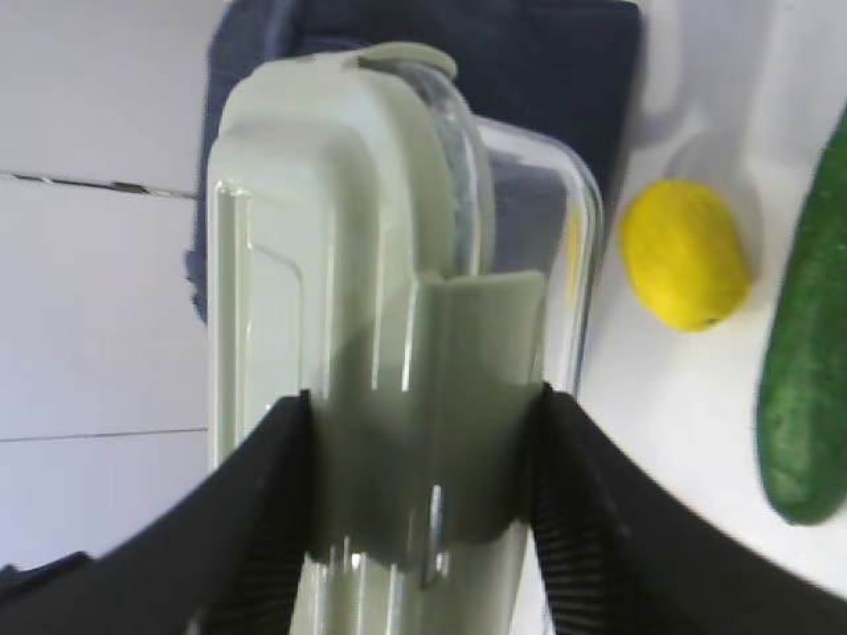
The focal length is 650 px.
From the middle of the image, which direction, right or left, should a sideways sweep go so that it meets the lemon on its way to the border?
right
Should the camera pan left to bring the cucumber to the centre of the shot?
no
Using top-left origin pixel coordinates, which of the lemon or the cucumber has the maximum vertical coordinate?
the cucumber
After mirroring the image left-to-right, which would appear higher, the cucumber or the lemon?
the lemon
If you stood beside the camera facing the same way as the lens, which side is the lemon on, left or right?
right
